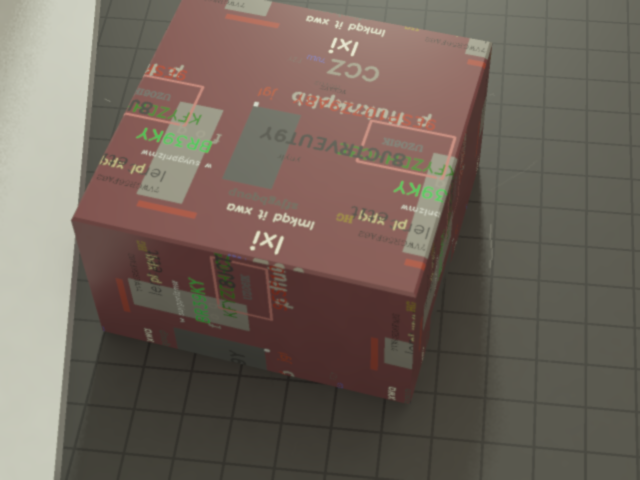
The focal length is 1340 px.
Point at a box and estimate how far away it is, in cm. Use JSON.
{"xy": [288, 192], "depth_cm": 36.0}
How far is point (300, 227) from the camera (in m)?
0.35
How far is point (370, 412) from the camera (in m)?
0.38
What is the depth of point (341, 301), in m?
0.35
